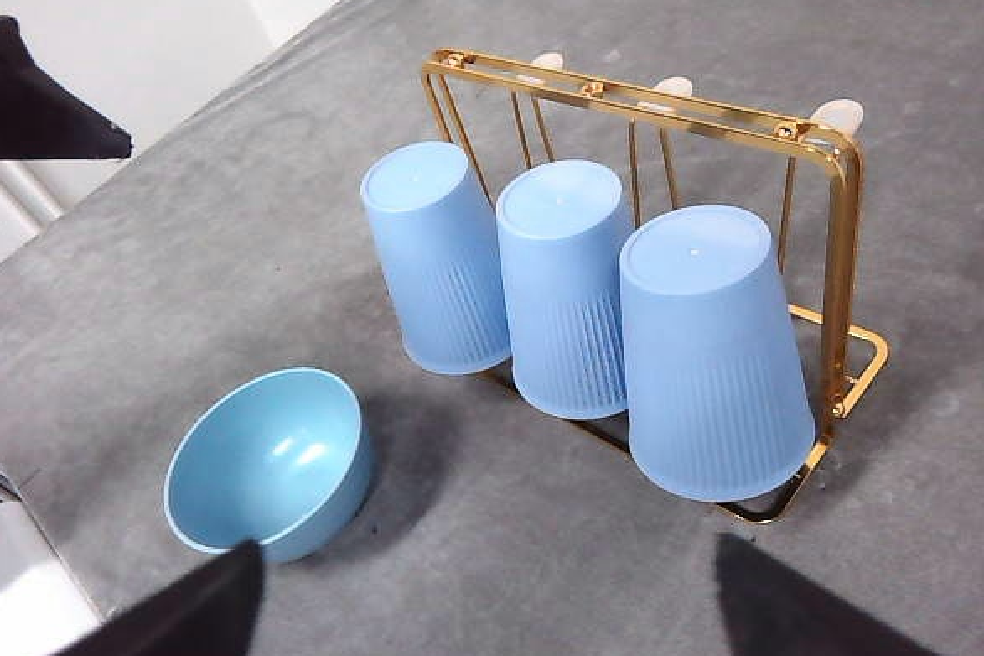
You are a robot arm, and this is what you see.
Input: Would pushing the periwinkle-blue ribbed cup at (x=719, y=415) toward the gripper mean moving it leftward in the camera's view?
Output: Yes.
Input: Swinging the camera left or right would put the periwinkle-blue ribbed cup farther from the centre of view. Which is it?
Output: Left.
